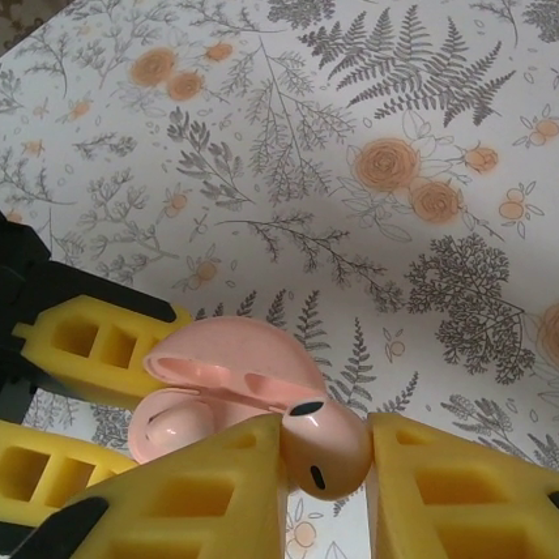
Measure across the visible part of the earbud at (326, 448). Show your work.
Actual size: about 1.7 cm
Edge pixels: (326, 397), (326, 499)
Size in the image = 499 - 397 = 102 px
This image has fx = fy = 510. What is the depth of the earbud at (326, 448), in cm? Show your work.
Distance = focal length * actual size / size in the image = 510 * 1.7 / 102 = 8.5 cm
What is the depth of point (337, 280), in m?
0.294
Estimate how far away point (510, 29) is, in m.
0.347
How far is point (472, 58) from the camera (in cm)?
34.3
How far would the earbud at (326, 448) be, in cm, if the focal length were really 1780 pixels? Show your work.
Distance = focal length * actual size / size in the image = 1780 * 1.7 / 102 = 29.7 cm
